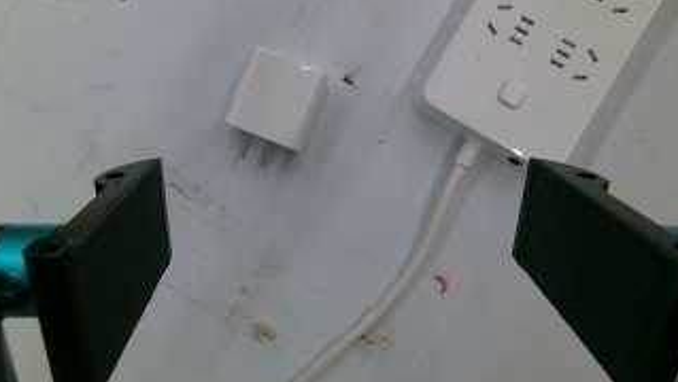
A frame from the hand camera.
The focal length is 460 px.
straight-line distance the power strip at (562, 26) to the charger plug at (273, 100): 0.164 meters
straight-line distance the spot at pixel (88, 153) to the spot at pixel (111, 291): 0.241 meters
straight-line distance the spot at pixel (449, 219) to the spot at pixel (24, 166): 0.272 meters
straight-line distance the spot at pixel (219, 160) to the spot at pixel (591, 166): 0.224 meters
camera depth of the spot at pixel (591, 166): 0.285 meters
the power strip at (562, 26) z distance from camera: 0.257 meters
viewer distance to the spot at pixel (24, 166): 0.281 meters
